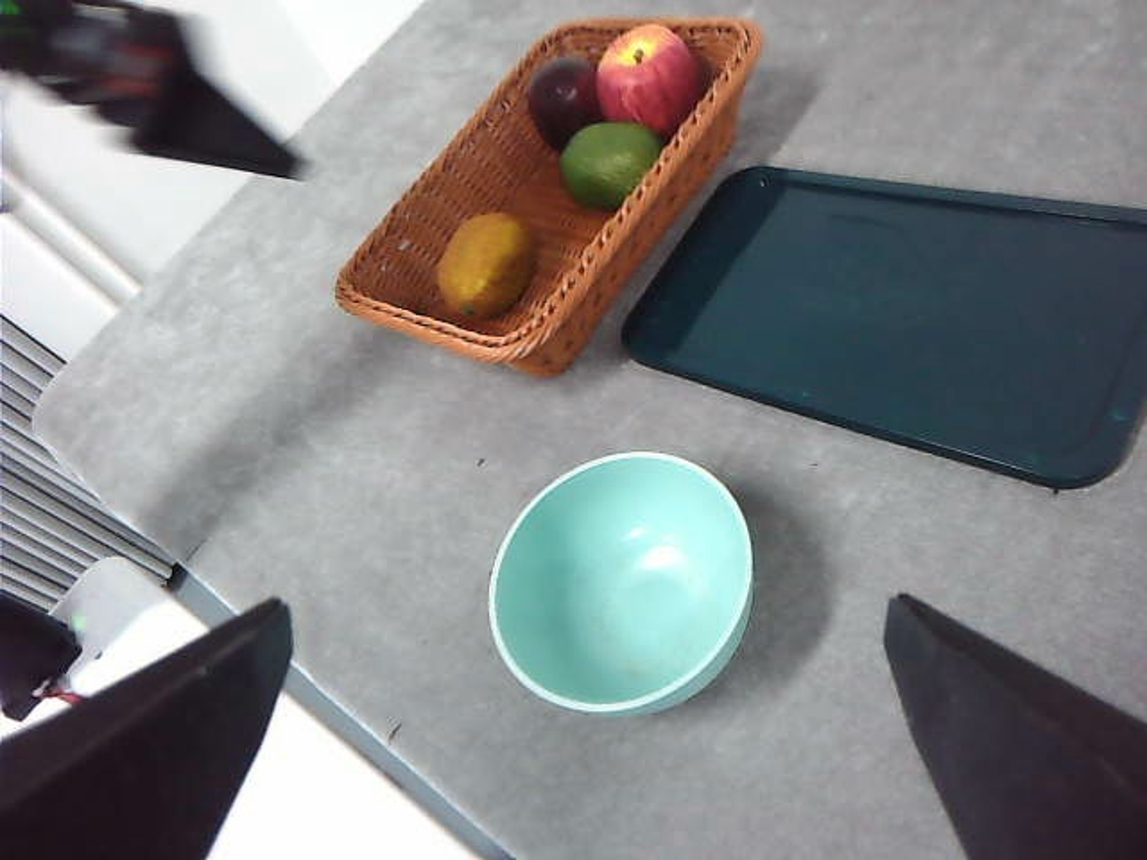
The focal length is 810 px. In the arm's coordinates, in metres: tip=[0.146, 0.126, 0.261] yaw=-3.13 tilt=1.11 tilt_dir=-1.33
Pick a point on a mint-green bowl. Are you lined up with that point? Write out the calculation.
Mint-green bowl: at (622, 572)
Going straight down, the gripper lands: below the image
Gap right in the image ~ -0.081 m
Gap up in the image ~ 0.144 m
Image right, in the arm's axes = (cos(yaw), sin(yaw)) = (cos(-3.13), sin(-3.13)) = (-1.000, -0.012)
Image up, in the arm's axes = (-sin(yaw), cos(yaw)) = (0.012, -1.000)
Move = gap right * image right + gap up * image up = -0.081 * (-1.000, -0.012) + 0.144 * (0.012, -1.000) = (0.083, -0.143) m
Target = tip + move = (0.146, 0.126) + (0.083, -0.143) = (0.229, -0.017) m
Distance to move = sqrt(0.083**2 + (-0.143)**2) = 0.165 m
Lined up (within 0.02 m)? 0.165 >= 0.02, so no
